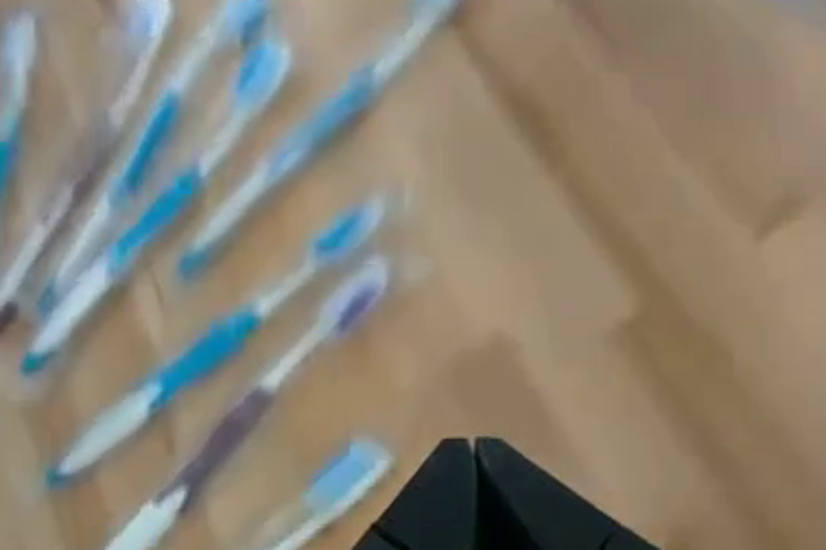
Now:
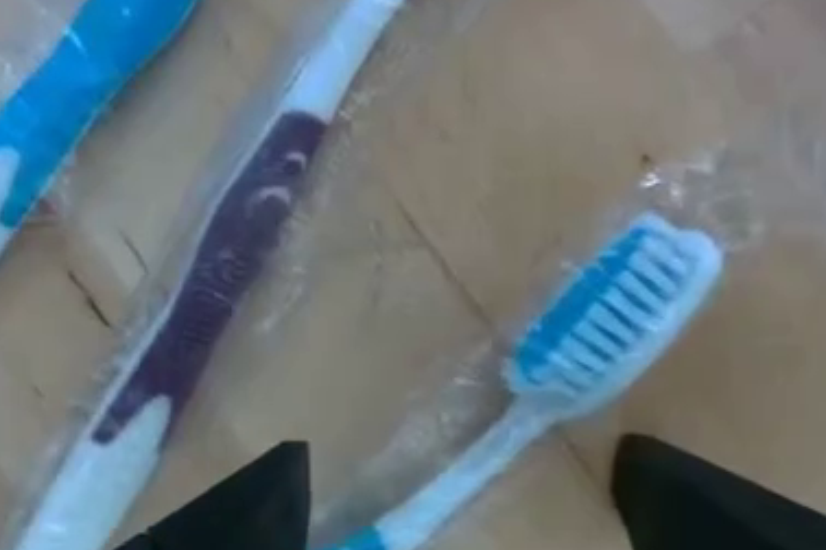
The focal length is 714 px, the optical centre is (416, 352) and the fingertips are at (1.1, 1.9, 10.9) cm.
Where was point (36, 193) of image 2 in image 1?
[164, 404]
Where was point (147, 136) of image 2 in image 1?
[208, 389]
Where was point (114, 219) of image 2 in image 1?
[188, 417]
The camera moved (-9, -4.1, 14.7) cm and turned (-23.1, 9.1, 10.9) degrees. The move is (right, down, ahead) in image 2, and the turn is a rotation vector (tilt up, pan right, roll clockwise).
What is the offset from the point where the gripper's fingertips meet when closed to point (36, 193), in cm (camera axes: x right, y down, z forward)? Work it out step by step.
In image 1: (164, 404)
Lens distortion: small, but the shift is too small to rely on once the turn is undone
Estimated depth ≈ 10.0 cm
Right of the camera = (x - centre x) × depth / focal length = (36 - 416) × 10.0 / 714 = -5.3 cm
Down from the camera = (y - centre y) × depth / focal length = (193 - 352) × 10.0 / 714 = -2.2 cm
From the fingertips = (right, down, depth) - fingertips = (-5.3, -2.2, 10.0) - (1.1, 1.9, 10.9) = (-6.4, -4.1, -0.9) cm
Between the fingers? no
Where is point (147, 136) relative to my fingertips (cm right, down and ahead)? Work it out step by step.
In image 1: (208, 389)
Lens distortion: small
Corrected for the turn = (208, 389) rotated by (23.1, -9.1, -10.9) degrees = (45, 141)
Disparity in x = 45 - 147 = -102 px
Pixels from centre = 45 - 416 = -371 px
Depth = (focal length × move right - pixels from centre × move ahead) / disparity = (714 × (-9) - (-371) × 14.7) / (-102) = (-6426 - (-5453.7)) / (-102) = -972.3 / (-102) = 9.5 cm
Right of the camera = (x - centre x) × depth / focal length = (147 - 416) × 9.5 / 714 = -3.6 cm
Down from the camera = (y - centre y) × depth / focal length = (136 - 352) × 9.5 / 714 = -2.9 cm
From the fingertips = (right, down, depth) - fingertips = (-3.6, -2.9, 9.5) - (1.1, 1.9, 10.9) = (-4.7, -4.8, -1.4) cm
Between the fingers? no
